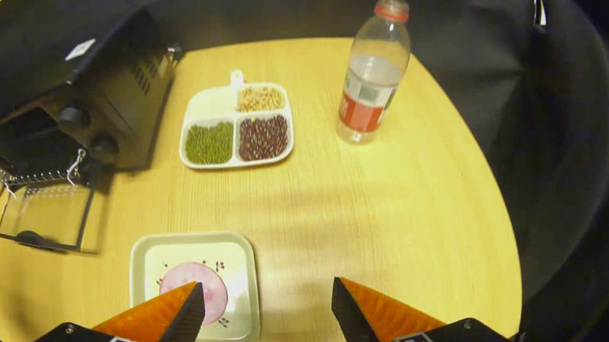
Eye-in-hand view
Input: Which one is more in the foreground, the spot at pixel x=309, y=87 or the spot at pixel x=136, y=15?
Output: the spot at pixel x=136, y=15
Input: Give me the depth of the spot at pixel x=237, y=121.
Output: 34.2 centimeters
Input: Distance of the spot at pixel x=57, y=168 from the lens?
Output: 23.6 centimeters
Input: Tell me how far into the scene the spot at pixel x=431, y=284 sits, measured from the camera.
Output: 24.1 centimeters
